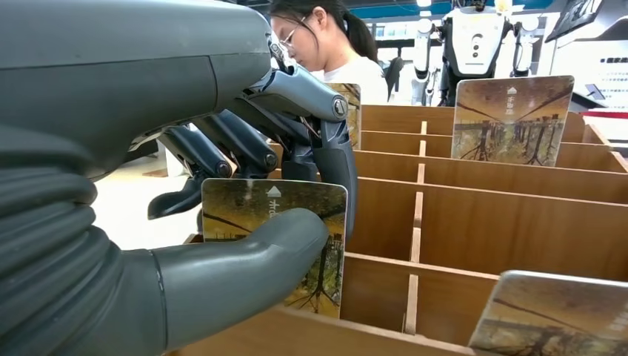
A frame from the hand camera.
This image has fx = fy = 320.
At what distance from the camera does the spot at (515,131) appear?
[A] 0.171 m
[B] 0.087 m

[A]

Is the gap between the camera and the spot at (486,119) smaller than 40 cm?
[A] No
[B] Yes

[B]

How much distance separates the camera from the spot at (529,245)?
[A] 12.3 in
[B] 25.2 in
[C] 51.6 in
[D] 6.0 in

[D]

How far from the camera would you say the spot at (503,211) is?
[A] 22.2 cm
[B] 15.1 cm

[B]

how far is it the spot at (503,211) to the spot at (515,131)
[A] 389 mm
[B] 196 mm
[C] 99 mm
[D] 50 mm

[D]

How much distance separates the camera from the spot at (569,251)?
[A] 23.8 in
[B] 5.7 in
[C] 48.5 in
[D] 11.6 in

[B]

